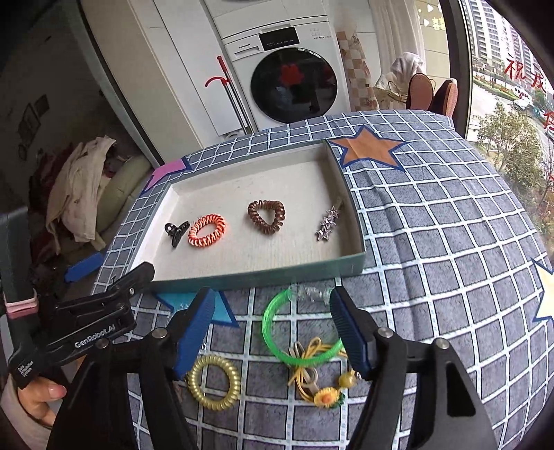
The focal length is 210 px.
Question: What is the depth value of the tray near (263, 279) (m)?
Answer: 0.194

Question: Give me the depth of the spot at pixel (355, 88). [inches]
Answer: 39.4

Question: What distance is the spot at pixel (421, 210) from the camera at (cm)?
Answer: 20.8

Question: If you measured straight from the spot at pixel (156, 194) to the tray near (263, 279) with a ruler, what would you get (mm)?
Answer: 380

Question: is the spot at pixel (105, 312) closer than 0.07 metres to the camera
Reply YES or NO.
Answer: NO

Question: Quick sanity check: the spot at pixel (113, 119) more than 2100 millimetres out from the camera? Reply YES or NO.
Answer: NO

